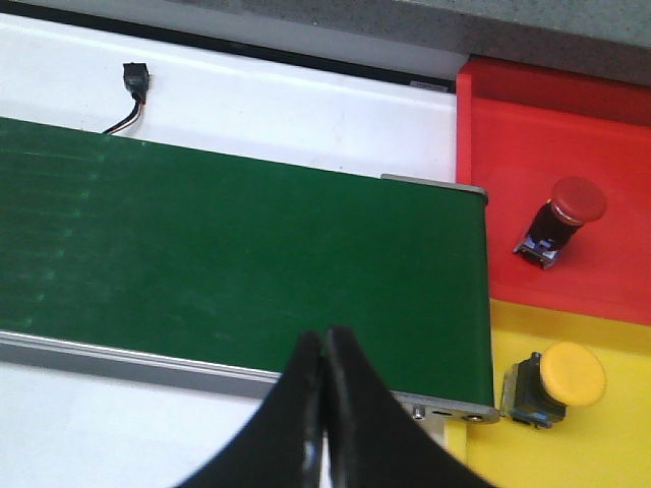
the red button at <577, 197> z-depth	358 mm
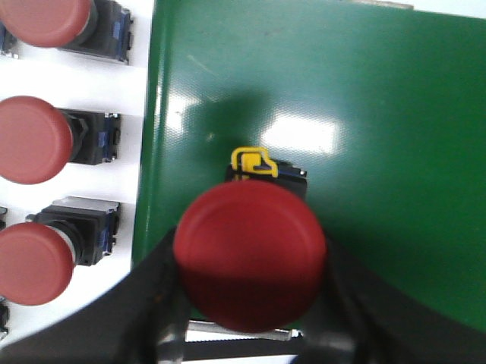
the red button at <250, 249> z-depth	96 mm
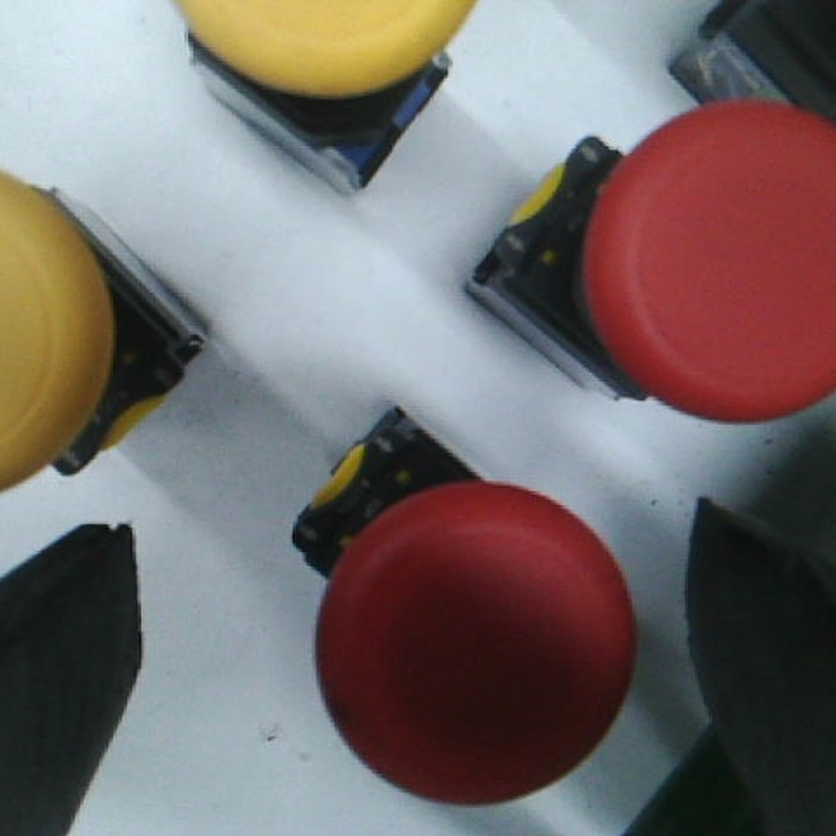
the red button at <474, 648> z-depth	99 mm
